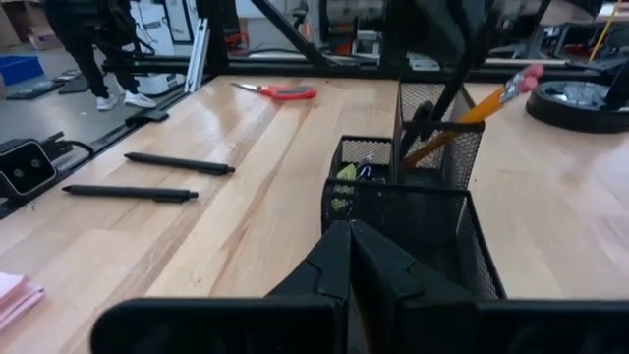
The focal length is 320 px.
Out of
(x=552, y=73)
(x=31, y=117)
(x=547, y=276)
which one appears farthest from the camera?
(x=31, y=117)

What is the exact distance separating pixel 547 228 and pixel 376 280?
0.259 meters

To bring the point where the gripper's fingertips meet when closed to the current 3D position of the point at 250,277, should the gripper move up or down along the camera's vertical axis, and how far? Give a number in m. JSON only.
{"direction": "down", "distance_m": 0.051}

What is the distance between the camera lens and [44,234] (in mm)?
274

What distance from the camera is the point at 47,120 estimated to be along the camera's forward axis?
264.6 centimetres

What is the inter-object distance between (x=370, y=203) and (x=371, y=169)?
0.081 metres

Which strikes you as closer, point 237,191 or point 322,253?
point 322,253

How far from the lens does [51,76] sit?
3497 mm

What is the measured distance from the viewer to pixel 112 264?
24.3 cm

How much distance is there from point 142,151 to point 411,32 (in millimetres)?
332

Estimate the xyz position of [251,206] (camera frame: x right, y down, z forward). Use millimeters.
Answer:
(-60, 24, 296)

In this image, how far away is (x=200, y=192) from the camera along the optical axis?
318 mm

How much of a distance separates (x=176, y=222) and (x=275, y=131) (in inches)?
7.50

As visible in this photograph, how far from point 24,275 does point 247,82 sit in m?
0.466

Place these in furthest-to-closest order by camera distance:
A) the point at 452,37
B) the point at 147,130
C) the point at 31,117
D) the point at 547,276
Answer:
the point at 31,117 → the point at 147,130 → the point at 547,276 → the point at 452,37

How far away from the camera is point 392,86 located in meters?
0.563

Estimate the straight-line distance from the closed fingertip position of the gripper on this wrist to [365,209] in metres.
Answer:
0.130

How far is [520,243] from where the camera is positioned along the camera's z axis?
247 millimetres

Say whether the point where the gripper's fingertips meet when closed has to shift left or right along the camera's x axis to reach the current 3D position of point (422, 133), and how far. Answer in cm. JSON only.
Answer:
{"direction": "right", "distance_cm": 6.0}

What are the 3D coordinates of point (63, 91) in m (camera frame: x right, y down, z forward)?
(-2.571, -0.891, 3.224)

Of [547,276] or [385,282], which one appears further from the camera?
[547,276]

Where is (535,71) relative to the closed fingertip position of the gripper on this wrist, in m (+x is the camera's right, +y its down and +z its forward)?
(0.099, -0.073, 0.051)

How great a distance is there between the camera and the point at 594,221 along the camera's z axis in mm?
265

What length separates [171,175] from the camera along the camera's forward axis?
0.344m

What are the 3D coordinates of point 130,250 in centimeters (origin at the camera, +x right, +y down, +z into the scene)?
(-14.9, 5.6, 25.5)

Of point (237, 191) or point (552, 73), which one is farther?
point (552, 73)

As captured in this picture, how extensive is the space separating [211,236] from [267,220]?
4.8 centimetres
